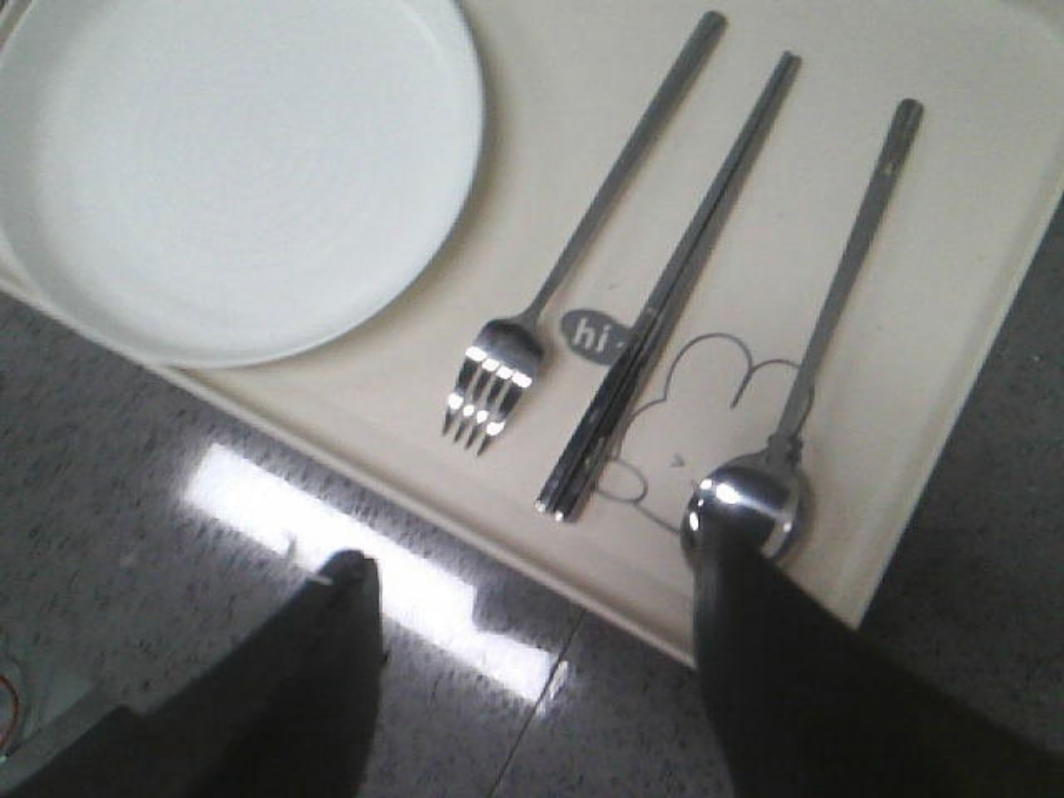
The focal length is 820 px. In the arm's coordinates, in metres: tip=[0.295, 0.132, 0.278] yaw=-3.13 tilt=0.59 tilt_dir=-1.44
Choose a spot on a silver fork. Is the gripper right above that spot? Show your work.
Silver fork: pixel (504, 356)
Where the gripper would land: (585, 582)
Error right in the picture ≈ -0.024 m
Error up in the picture ≈ 0.074 m
Picture right, in the arm's axes = (cos(yaw), sin(yaw)) = (cos(-3.13), sin(-3.13)) = (-1.000, -0.012)
Picture up, in the arm's axes = (-sin(yaw), cos(yaw)) = (0.012, -1.000)
Move = error right × picture right + error up × picture up = -0.024 × (-1.000, -0.012) + 0.074 × (0.012, -1.000) = (0.025, -0.074) m
Goal = tip + move = (0.295, 0.132) + (0.025, -0.074) = (0.320, 0.058) m
Distance to move = √(0.025² + (-0.074)²) = 0.078 m
Lined up (within 0.02 m)? 0.078 ≥ 0.02, so no
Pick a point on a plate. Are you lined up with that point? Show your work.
Plate: pixel (235, 175)
Where the gripper would land: (585, 582)
Error right in the picture ≈ -0.124 m
Error up in the picture ≈ 0.150 m
Picture right, in the arm's axes = (cos(yaw), sin(yaw)) = (cos(-3.13), sin(-3.13)) = (-1.000, -0.012)
Picture up, in the arm's axes = (-sin(yaw), cos(yaw)) = (0.012, -1.000)
Move = error right × picture right + error up × picture up = -0.124 × (-1.000, -0.012) + 0.150 × (0.012, -1.000) = (0.126, -0.149) m
Goal = tip + move = (0.295, 0.132) + (0.126, -0.149) = (0.421, -0.017) m
Distance to move = √(0.126² + (-0.149)²) = 0.195 m
Lined up (within 0.02 m)? 0.195 ≥ 0.02, so no
